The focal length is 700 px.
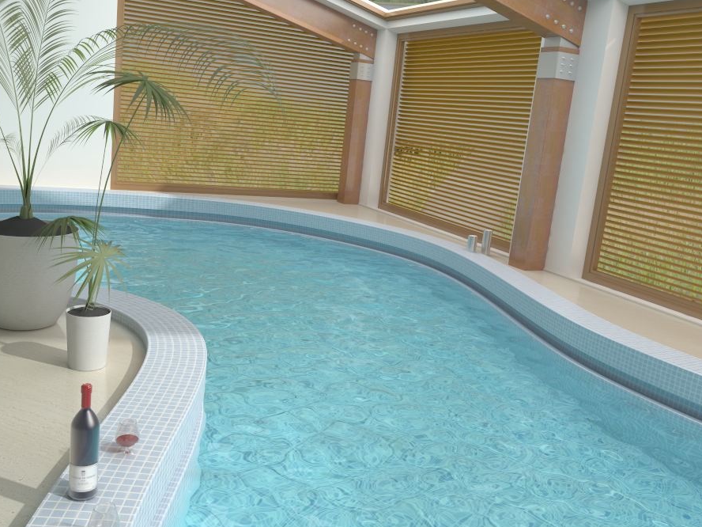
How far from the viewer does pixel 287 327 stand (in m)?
5.98

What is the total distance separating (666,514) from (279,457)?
6.58 ft

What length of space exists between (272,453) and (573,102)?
19.1ft

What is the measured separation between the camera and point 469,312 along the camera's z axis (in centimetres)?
715

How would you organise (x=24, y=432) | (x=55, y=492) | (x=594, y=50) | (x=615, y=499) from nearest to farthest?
(x=55, y=492) → (x=24, y=432) → (x=615, y=499) → (x=594, y=50)

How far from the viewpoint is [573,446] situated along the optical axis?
169 inches

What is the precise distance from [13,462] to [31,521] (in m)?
0.59

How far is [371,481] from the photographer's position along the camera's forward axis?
362 centimetres

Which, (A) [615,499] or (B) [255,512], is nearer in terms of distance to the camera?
(B) [255,512]

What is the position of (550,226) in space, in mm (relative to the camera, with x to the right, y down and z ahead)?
(2337, -431, 8275)

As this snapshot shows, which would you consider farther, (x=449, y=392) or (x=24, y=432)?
(x=449, y=392)

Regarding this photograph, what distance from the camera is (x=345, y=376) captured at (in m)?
5.03

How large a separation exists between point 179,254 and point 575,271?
15.1 feet

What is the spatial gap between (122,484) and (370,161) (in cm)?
1005

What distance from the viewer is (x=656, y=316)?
6706mm

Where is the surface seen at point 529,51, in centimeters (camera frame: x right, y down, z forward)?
(237, -281, 935)

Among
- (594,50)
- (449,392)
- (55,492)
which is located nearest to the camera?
(55,492)

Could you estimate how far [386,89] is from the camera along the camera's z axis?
12080mm

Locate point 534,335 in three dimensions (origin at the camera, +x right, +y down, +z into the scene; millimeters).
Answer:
(1695, 667, 6532)

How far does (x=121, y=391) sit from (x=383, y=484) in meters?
1.47

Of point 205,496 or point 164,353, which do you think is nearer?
point 205,496

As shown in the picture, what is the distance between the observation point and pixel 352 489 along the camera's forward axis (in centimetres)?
352

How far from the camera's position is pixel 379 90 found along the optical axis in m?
12.0
